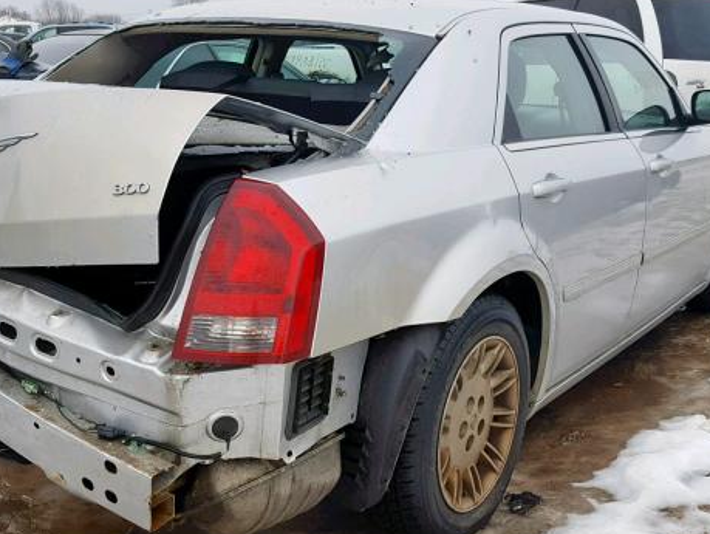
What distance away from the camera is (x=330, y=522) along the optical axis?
2.90 meters

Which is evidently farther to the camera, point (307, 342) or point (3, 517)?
point (3, 517)

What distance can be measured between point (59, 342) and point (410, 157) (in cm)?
101

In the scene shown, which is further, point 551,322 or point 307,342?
point 551,322

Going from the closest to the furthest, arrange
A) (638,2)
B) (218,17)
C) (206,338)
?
(206,338)
(218,17)
(638,2)

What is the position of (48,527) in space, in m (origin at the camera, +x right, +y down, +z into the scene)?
(-0.96, 0.81, 2.82)

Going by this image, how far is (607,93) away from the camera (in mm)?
3555

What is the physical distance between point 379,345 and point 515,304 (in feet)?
2.53

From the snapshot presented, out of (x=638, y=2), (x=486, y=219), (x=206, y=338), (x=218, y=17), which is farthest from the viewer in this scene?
(x=638, y=2)

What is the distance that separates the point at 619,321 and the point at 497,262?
47.2 inches

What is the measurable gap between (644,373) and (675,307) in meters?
0.34

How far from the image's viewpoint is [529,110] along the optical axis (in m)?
3.04

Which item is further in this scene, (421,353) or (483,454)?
(483,454)

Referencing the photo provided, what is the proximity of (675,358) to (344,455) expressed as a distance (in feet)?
8.71

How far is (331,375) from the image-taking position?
219 cm

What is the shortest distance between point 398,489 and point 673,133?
2241 mm

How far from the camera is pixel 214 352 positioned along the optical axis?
200cm

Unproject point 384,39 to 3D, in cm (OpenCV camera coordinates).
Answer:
(9, -69, 281)

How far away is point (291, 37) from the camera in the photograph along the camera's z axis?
3166 millimetres

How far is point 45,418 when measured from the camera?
6.98ft

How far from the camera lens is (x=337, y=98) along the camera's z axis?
314cm

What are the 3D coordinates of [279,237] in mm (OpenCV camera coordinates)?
(-168, -65, 2032)

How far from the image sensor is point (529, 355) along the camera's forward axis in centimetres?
303
